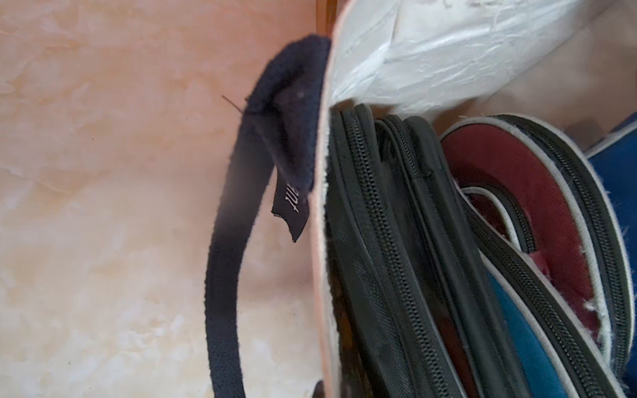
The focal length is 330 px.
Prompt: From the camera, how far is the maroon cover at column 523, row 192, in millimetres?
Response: The maroon cover at column 523, row 192 sits 156 millimetres from the camera.

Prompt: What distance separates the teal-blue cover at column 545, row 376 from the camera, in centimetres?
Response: Measured from the camera, the teal-blue cover at column 545, row 376 is 10.8 centimetres away.

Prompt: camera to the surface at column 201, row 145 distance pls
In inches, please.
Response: The distance from the camera to the surface at column 201, row 145 is 12.4 inches.

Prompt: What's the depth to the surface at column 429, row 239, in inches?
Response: Measured from the camera, the surface at column 429, row 239 is 4.9 inches away.

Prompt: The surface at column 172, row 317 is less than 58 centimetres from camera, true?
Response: yes

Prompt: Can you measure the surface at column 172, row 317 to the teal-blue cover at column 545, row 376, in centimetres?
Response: The segment joining the surface at column 172, row 317 and the teal-blue cover at column 545, row 376 has a length of 25.9 centimetres.

